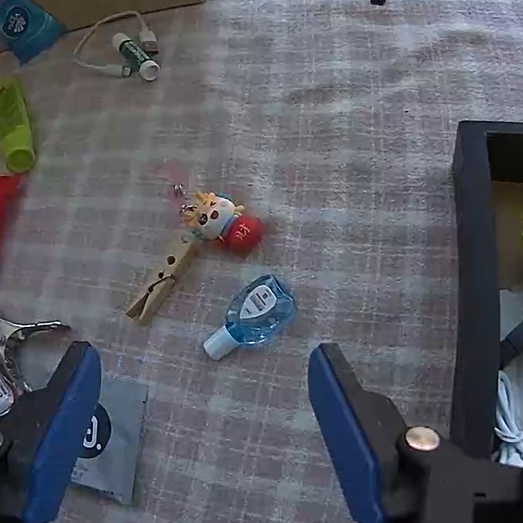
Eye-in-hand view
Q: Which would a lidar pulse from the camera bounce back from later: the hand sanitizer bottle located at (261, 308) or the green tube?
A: The green tube
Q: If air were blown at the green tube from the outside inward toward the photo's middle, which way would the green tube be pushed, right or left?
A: Right
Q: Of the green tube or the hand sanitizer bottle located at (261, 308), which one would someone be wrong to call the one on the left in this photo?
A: The hand sanitizer bottle
